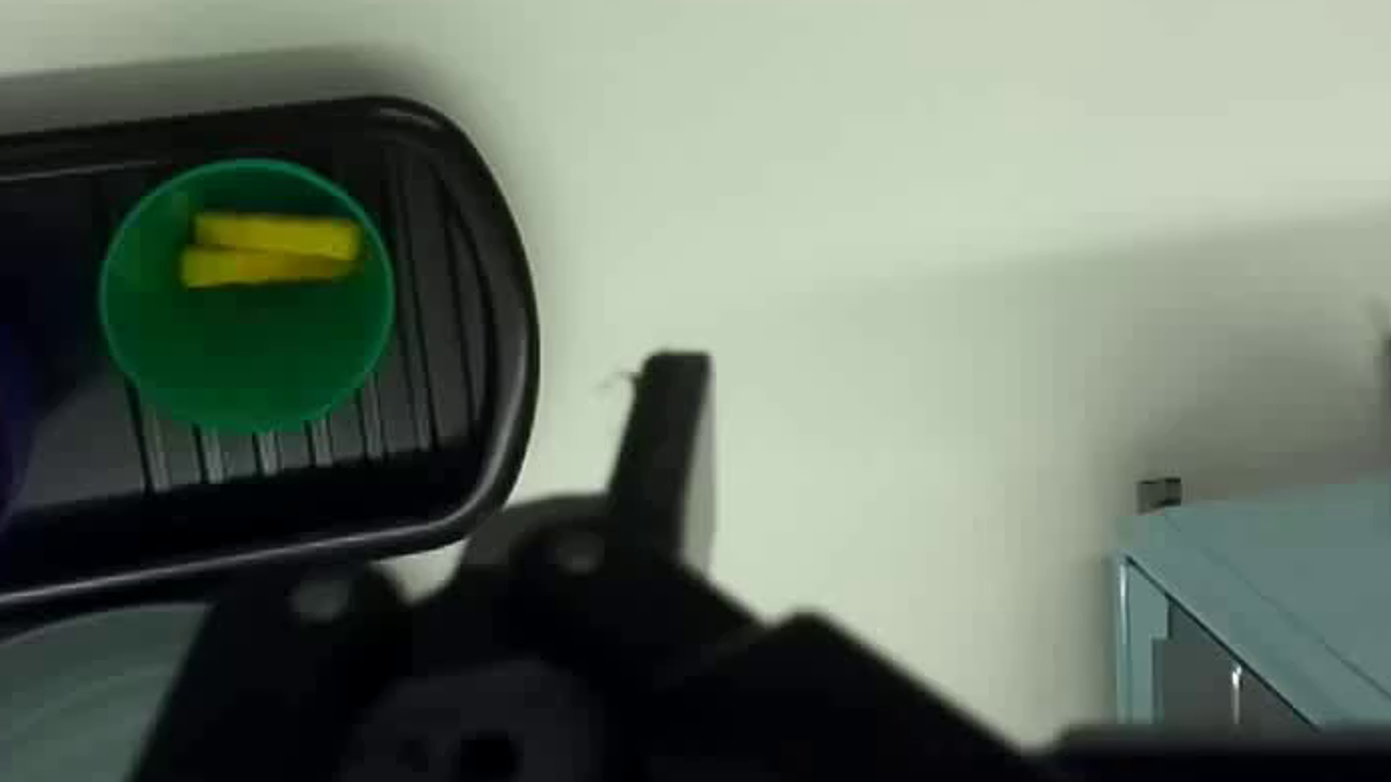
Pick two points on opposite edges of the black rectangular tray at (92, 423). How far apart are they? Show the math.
True span ≈ 15.3 cm
Opposite edges: (61, 132), (112, 603)
Apparent span = sqrt((112 - 61)^2 + (603 - 132)^2) = 474 px
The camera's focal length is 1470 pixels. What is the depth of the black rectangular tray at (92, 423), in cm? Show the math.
Depth = focal length * true span / apparent span = 1470 * 15.3 / 474 = 47.4 cm
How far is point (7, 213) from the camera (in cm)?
46.5
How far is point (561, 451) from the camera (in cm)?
52.4
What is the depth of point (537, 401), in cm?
49.2
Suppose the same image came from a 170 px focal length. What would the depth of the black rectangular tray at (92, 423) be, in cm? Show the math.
Depth = focal length * true span / apparent span = 170 * 15.3 / 474 = 5.5 cm
